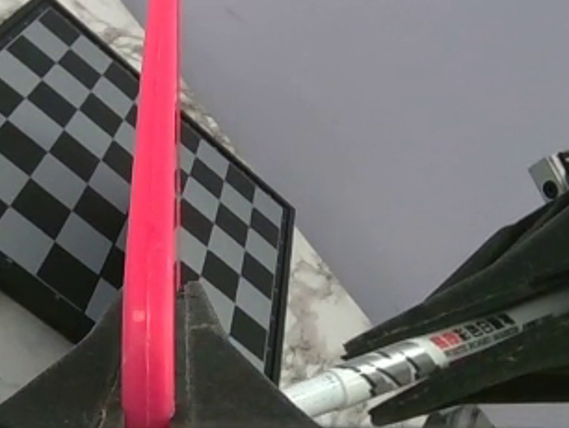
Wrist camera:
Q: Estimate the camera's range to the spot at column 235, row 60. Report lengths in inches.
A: 32
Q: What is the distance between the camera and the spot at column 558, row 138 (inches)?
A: 28
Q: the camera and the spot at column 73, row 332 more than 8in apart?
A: Yep
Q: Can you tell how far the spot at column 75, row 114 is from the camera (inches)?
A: 21
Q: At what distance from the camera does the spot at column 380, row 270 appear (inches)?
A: 31
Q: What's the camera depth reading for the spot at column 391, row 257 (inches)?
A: 31
